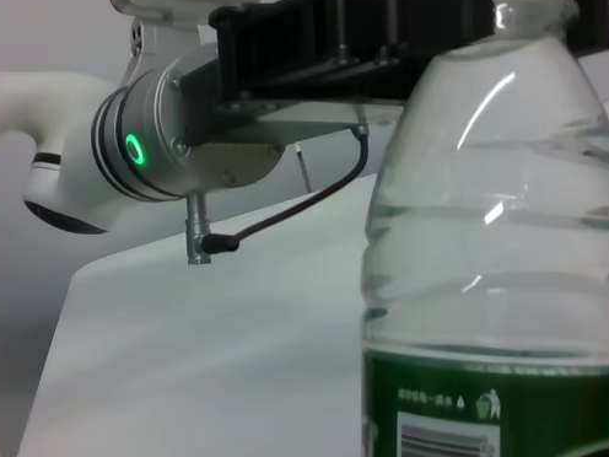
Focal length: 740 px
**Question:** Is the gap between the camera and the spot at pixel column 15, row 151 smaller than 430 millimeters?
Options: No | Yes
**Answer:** No

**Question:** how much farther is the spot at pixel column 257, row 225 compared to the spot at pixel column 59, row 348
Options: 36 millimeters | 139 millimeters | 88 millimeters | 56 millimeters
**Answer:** 88 millimeters

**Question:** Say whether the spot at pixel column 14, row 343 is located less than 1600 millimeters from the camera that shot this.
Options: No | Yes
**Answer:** Yes

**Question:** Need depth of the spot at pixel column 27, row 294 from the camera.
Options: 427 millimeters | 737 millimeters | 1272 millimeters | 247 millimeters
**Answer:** 737 millimeters

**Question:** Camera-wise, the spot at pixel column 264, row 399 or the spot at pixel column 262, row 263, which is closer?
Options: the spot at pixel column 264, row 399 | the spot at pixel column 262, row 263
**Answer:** the spot at pixel column 264, row 399

